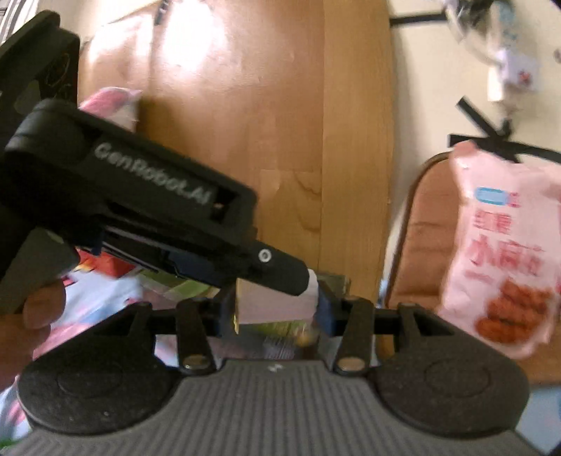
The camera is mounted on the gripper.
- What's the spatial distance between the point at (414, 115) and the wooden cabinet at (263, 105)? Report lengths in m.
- 0.197 m.
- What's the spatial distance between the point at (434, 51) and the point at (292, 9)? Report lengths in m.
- 0.198 m.
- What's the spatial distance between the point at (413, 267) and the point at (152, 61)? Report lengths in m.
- 0.542 m.
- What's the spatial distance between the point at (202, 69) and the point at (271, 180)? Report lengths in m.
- 0.209 m.
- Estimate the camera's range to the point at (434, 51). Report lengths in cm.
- 23.4 cm.
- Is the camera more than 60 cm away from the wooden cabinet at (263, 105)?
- No.
